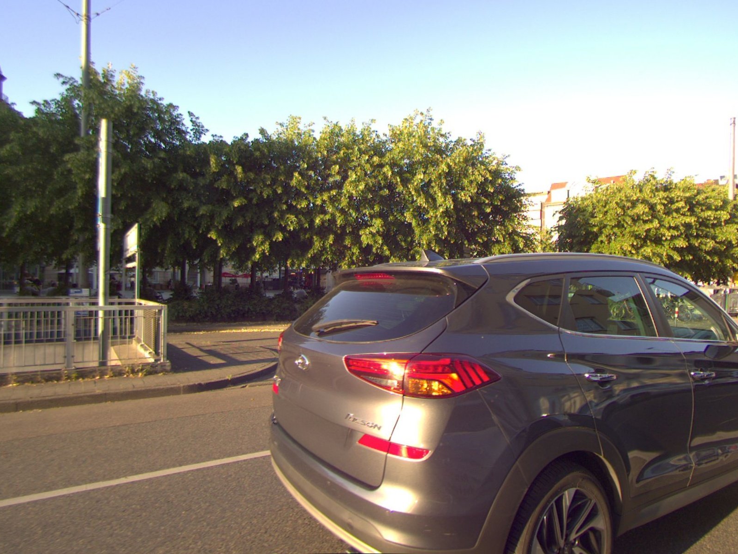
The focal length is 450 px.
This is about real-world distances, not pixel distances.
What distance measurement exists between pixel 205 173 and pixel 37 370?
8.14m

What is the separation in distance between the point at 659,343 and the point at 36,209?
1649 centimetres

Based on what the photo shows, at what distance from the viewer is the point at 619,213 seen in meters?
22.0

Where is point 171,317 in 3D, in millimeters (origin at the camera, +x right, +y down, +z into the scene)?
(-7159, 1413, 16312)

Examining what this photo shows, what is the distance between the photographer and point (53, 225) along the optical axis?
1453 cm

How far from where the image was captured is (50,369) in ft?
32.4

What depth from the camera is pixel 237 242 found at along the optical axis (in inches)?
641

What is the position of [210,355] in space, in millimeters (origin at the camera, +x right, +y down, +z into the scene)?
(-3140, 1483, 8914)

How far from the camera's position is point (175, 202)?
51.3 feet

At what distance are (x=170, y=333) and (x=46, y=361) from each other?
12.0ft

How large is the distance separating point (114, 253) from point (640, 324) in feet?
53.6

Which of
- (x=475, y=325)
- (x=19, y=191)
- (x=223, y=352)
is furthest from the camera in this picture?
(x=19, y=191)

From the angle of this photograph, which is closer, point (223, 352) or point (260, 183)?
point (223, 352)

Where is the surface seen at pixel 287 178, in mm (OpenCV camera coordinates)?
(-2993, -3446, 16490)

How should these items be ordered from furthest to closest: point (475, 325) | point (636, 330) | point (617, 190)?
point (617, 190) > point (636, 330) > point (475, 325)

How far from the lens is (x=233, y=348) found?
9.76 m

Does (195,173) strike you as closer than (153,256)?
Yes

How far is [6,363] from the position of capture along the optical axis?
9.49m

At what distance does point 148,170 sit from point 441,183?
10.5 metres

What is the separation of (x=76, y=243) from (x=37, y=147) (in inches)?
132

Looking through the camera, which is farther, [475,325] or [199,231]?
[199,231]

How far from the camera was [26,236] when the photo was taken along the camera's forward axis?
14588mm

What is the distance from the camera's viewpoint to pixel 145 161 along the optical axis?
14.6m
